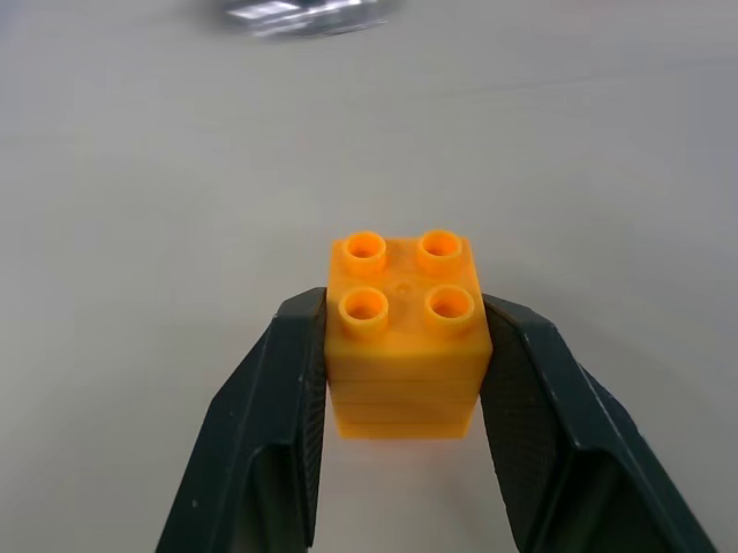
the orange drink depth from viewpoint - no orange drink in view
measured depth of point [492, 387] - 8.4cm
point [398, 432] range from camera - 10.0cm
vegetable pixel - vegetable not found
